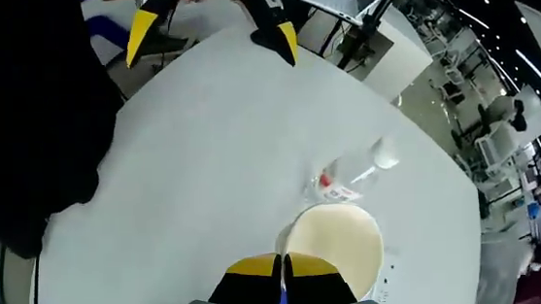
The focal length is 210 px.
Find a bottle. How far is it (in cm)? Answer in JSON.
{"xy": [342, 182], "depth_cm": 24.4}
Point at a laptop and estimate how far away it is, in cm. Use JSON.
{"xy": [337, 3], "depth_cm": 53.5}
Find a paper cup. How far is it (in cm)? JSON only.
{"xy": [337, 233], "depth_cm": 12.9}
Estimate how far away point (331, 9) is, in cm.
48.6
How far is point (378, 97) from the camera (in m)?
0.57
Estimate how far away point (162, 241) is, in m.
0.24
